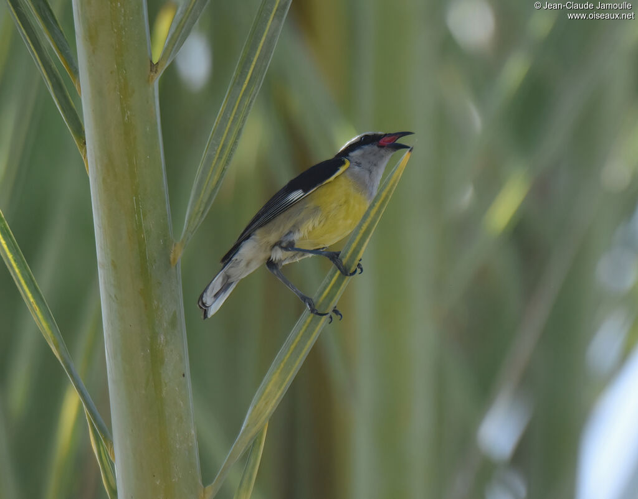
The small bird and point (139, 9): which one is nearer to the camera?
point (139, 9)
Tell me how far it is between the small bird at pixel (308, 218) and point (199, 277). In inches, please.
2.4
What's the range from the camera to point (374, 308), in inches?
13.1
Estimate the distance between the camera and point (71, 156). In inches, please.
15.9
